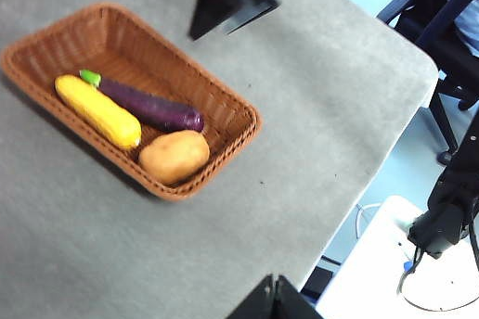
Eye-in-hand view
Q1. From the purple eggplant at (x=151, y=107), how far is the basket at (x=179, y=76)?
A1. approximately 6.6 centimetres

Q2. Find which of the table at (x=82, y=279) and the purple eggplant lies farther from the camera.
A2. the purple eggplant

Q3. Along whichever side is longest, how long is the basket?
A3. approximately 28.4 centimetres

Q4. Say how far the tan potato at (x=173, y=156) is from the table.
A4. approximately 17.9 centimetres

